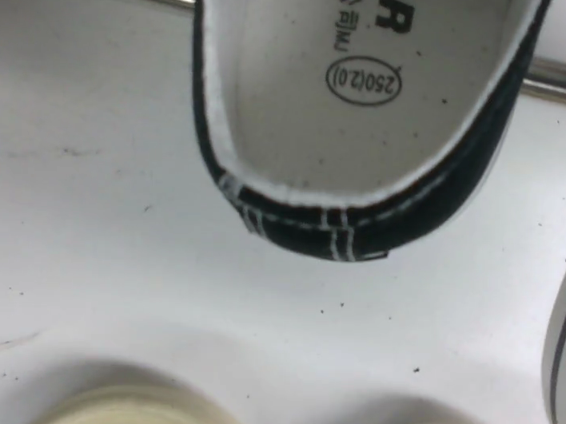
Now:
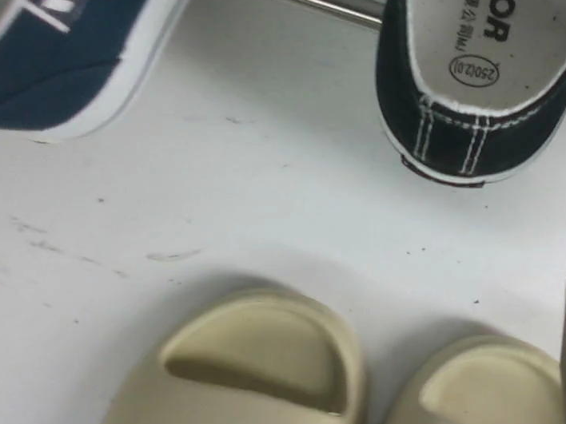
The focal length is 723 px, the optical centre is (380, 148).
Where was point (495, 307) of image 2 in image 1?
[441, 376]
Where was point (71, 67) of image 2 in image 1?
out of view
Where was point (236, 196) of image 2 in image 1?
[83, 254]
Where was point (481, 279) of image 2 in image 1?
[421, 341]
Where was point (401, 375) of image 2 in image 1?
out of view
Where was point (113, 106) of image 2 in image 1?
out of view
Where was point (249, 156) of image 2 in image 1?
[97, 200]
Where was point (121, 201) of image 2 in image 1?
out of view
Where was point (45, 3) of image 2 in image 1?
out of view
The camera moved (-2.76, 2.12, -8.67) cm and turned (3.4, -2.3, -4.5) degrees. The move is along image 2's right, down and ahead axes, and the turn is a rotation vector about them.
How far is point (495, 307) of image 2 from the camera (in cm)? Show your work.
Same point in image 1: (441, 376)
Lens distortion: small
With the camera's turn undone = (441, 376) rotated by (-3.4, 2.3, 4.5) degrees = (452, 430)
Disparity in y = 430 − 307 = 123 px
Pixels from centre = 430 − 148 = 282 px
Depth = (focal length × move down − pixels from centre × move ahead) / disparity = (723 × 2.12 − 282 × (-8.67)) / 123 = (1532.76 − (-2444.94)) / 123 = 3977.7 / 123 = 32.3 cm
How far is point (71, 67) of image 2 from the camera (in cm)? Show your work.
Same point in image 1: out of view, so can't triangulate
Estimated depth ≈ 23.6 cm
